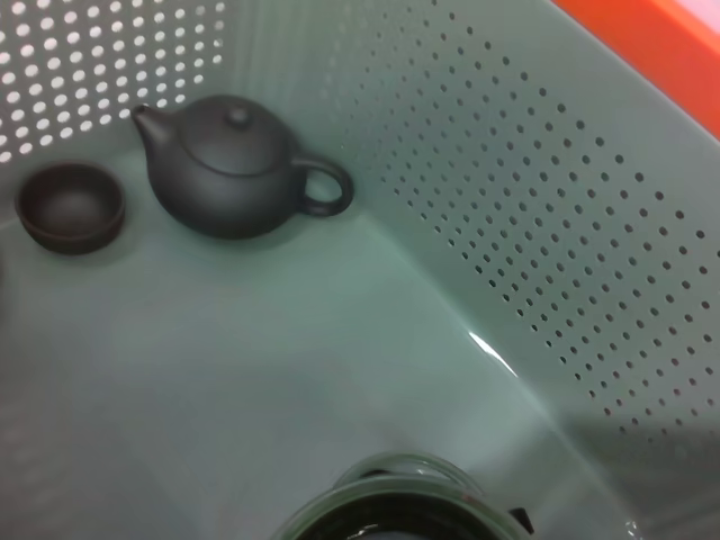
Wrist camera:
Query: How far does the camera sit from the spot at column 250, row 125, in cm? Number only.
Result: 32.5
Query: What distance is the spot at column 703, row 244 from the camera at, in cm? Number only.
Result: 24.7
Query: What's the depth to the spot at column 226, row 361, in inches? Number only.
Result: 12.4
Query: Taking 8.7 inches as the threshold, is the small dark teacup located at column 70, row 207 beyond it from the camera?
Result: yes
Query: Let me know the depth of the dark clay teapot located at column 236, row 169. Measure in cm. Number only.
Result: 31.9
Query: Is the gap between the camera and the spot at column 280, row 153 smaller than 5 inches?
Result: no
